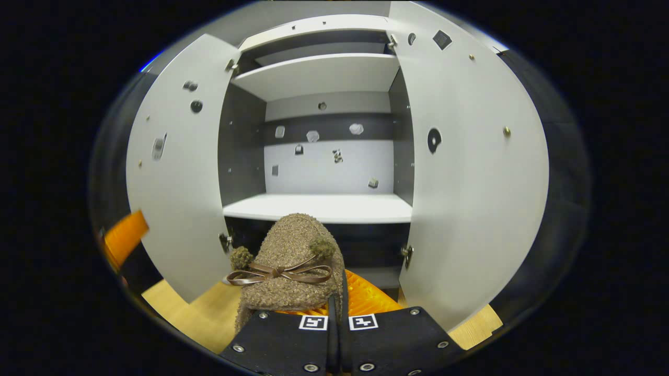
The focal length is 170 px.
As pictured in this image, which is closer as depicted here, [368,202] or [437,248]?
[437,248]

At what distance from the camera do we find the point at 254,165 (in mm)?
539

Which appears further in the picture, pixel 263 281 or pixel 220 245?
pixel 220 245

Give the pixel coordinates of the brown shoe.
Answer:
(292, 261)

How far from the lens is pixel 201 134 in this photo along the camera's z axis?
0.270m

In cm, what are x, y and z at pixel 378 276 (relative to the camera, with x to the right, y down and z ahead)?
(11.2, 25.2, 37.7)

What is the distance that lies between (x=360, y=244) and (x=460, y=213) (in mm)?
465

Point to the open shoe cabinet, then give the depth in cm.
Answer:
(319, 206), 42.6 cm

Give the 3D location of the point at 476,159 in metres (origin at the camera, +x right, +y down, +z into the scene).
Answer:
(0.136, -0.036, 0.114)

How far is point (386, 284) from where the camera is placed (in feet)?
1.113

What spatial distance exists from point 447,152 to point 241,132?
54.0 centimetres

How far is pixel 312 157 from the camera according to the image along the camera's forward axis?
1.937 feet

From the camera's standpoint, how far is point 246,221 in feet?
1.607

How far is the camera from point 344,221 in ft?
1.101

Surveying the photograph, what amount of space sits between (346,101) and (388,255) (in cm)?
62.1

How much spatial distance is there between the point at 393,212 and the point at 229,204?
0.439 m

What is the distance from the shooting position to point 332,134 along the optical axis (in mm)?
565

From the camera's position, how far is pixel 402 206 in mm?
396

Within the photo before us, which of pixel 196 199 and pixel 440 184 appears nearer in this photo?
pixel 440 184
